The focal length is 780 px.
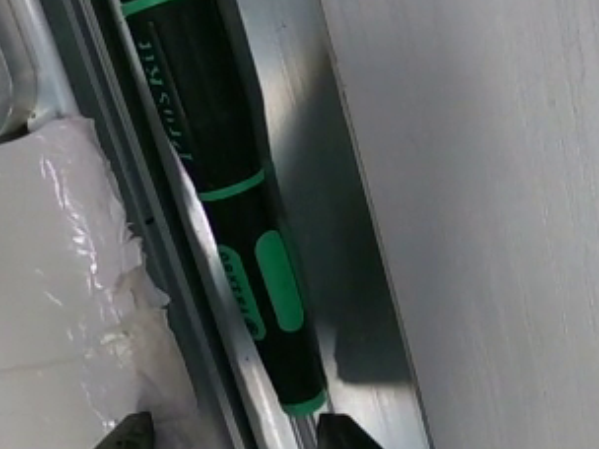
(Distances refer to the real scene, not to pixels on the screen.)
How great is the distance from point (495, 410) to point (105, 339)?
7.1 cm

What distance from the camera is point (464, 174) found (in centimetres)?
12.6

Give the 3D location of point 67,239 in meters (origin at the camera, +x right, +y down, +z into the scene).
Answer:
(-0.041, 0.003, 0.134)

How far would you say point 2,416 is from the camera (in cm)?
15.0

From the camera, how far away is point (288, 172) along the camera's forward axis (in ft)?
0.442

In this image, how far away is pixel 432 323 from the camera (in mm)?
135

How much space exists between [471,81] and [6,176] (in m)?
0.078

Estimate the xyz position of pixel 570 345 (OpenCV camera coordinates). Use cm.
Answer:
(4.5, 2.0, 13.1)

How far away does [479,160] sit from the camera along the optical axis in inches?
4.92

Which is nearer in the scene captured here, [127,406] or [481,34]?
[481,34]

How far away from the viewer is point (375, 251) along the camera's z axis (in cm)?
13.7

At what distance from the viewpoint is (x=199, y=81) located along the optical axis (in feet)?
0.435

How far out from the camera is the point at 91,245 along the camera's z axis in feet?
0.441

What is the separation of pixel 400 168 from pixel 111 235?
5.1 cm

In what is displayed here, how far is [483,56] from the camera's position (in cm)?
12.0

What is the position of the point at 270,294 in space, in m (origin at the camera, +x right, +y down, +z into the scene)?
(-0.005, 0.013, 0.143)

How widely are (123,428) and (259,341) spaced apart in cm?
3.3

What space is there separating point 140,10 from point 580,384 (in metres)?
0.096

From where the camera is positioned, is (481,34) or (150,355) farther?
(150,355)
